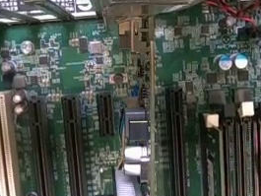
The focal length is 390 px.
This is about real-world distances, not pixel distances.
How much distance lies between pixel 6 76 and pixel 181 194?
12.8 centimetres

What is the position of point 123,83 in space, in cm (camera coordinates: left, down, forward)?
(0.4, -0.9, 23.2)

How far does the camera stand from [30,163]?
23.5 centimetres

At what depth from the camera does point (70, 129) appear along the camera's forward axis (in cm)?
22.6

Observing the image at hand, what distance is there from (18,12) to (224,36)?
123 millimetres

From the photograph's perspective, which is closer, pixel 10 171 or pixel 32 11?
pixel 32 11

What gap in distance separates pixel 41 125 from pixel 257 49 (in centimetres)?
13.5

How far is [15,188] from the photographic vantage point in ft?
0.743

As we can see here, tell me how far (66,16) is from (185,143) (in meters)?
0.103

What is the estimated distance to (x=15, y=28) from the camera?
0.732 feet

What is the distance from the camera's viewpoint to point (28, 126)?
0.231m

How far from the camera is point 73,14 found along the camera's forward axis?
0.223 meters

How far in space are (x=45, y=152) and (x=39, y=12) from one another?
0.091 m

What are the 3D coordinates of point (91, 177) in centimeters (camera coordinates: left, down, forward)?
(2.4, 4.9, 23.9)

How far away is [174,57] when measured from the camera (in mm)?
231

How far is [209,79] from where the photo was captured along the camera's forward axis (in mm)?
234

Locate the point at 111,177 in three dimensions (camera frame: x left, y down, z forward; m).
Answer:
(0.012, 0.049, 0.240)

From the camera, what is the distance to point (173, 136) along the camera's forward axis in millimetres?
234

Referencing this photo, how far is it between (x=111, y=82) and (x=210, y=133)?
0.218 feet

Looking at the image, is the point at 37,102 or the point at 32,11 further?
the point at 37,102
